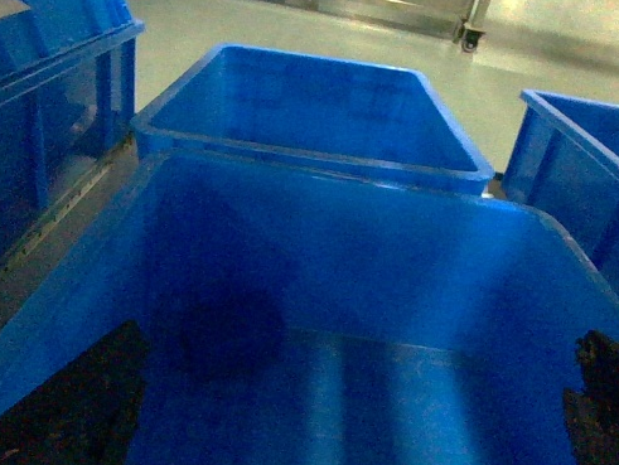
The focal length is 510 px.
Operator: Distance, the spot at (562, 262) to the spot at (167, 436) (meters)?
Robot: Approximately 0.309m
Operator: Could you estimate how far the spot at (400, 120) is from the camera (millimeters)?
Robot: Approximately 805mm
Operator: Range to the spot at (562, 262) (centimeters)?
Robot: Approximately 36.1cm
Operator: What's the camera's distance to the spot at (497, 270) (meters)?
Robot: Approximately 0.429m
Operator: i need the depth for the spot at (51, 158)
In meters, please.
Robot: Approximately 0.581m
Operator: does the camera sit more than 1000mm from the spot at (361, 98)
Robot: No
